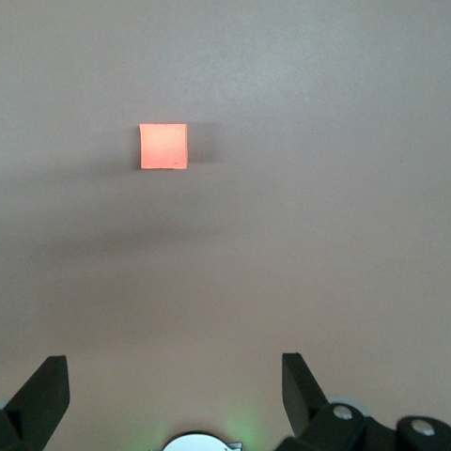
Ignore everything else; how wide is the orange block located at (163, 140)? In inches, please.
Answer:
about 2.5 inches
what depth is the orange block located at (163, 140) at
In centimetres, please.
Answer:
about 49.8 centimetres
